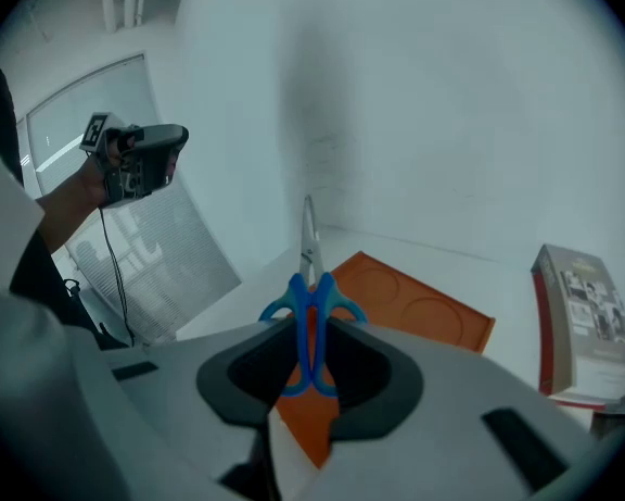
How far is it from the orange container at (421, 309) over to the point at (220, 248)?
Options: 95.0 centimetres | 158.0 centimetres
158.0 centimetres

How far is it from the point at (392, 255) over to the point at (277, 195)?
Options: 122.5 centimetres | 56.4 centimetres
56.4 centimetres

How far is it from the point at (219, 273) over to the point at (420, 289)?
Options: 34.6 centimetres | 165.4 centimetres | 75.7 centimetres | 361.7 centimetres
165.4 centimetres

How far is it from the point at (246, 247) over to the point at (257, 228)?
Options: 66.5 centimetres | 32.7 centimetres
32.7 centimetres

